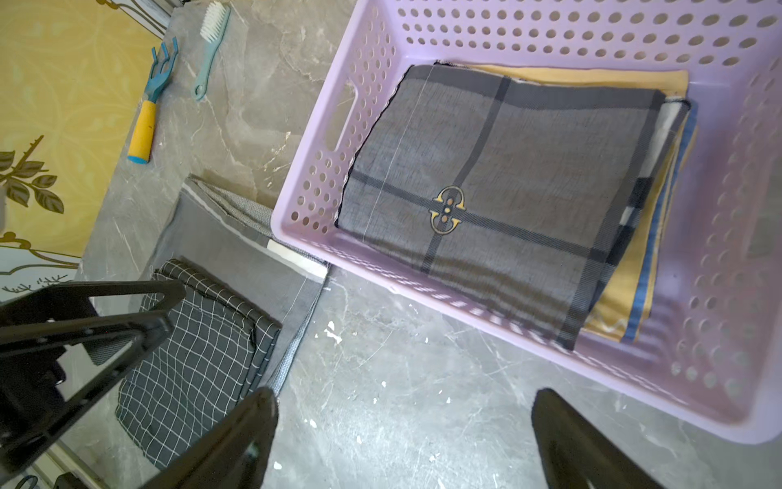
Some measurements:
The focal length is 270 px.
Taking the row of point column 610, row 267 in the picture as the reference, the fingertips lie below it.
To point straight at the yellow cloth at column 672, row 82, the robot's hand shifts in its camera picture up.
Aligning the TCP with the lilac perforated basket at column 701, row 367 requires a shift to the right.
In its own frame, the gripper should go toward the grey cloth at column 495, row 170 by 3.3 inches to the right and 1.4 inches up.
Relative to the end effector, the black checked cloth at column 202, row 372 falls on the left.
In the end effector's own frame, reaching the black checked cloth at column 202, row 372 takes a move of 9.1 inches to the left, 7.1 inches down and 6.4 inches forward.
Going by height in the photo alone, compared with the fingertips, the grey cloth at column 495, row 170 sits higher.
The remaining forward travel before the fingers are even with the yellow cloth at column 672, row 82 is 7.9 inches.
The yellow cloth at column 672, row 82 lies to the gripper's right.
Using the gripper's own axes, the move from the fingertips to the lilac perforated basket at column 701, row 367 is 7.5 inches to the right, 2.1 inches down and 2.4 inches forward.
